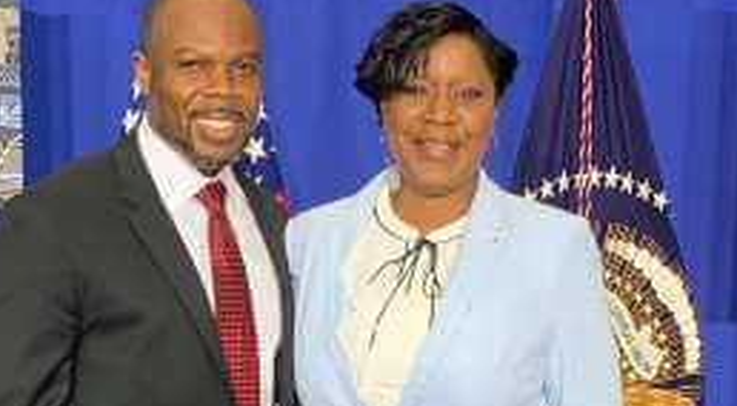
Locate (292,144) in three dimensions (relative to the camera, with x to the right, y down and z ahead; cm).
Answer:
(-18, -14, 283)

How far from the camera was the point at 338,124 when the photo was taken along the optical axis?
9.27ft

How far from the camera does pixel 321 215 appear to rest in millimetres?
1680

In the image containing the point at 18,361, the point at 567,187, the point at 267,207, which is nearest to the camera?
the point at 18,361

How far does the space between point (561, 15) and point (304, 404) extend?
51.1 inches

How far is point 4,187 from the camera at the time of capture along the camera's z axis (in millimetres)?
2449

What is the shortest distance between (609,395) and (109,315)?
0.71 metres

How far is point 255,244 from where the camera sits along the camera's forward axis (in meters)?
1.61

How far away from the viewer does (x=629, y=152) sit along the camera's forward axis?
2.55 metres

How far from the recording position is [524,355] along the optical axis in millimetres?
1556

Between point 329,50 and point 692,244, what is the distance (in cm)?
101

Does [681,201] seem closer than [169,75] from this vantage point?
No

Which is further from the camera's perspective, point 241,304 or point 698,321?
point 698,321

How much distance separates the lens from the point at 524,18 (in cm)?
281

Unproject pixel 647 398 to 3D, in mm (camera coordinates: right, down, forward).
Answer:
(628, 441, 2545)

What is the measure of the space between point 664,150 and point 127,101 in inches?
51.7

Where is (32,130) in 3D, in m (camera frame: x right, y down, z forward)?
(-0.81, -0.17, 2.79)

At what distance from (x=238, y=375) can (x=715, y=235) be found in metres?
1.71

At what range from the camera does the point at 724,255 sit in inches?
112

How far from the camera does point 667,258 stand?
8.39 feet

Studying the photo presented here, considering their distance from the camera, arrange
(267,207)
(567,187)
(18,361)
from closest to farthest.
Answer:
(18,361) < (267,207) < (567,187)

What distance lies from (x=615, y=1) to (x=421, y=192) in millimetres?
1224
